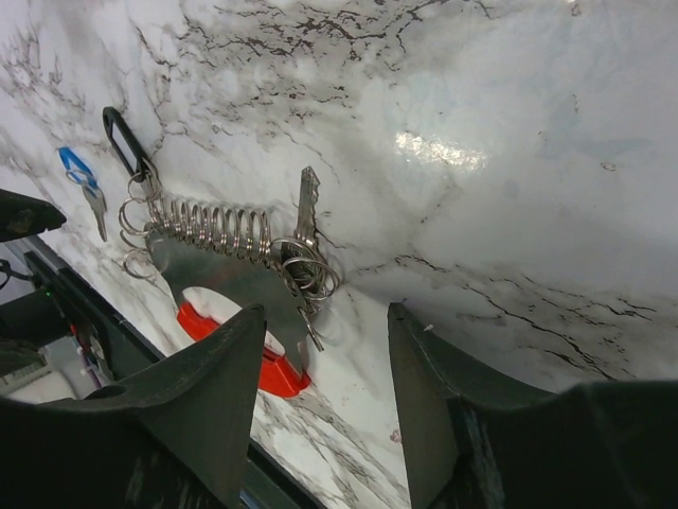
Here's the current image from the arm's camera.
The silver key @ (95, 198) sits 23.4 cm from the gripper's fingertips.
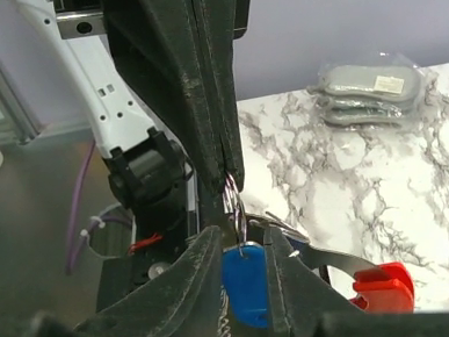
The blue key sits 1.1 cm from the gripper's fingertips.
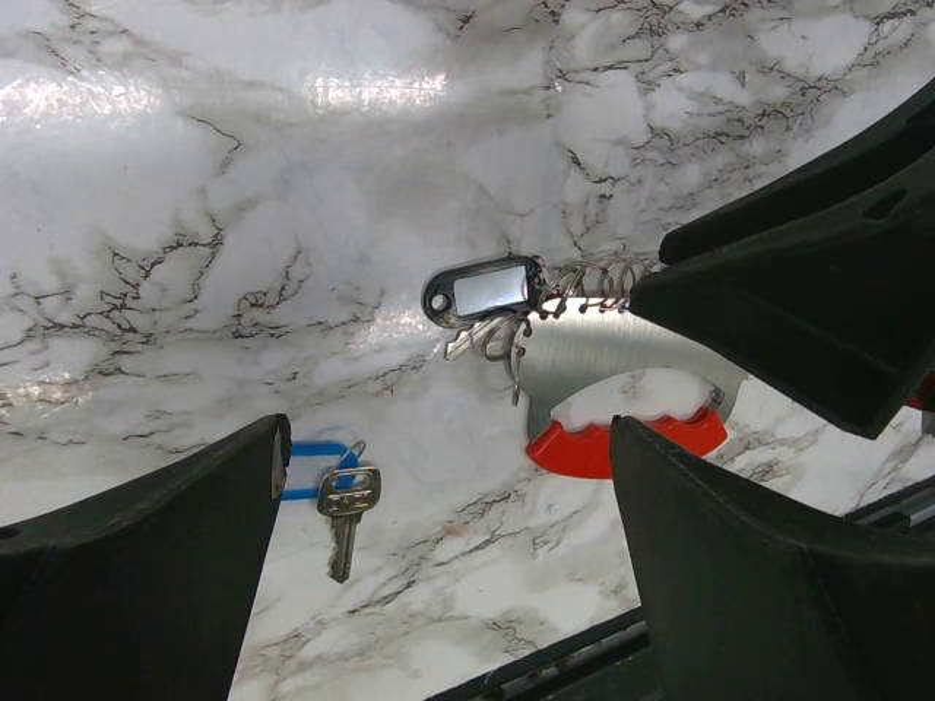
The silver key @ (342, 504) sits 8.7 cm from the gripper's fingertips.
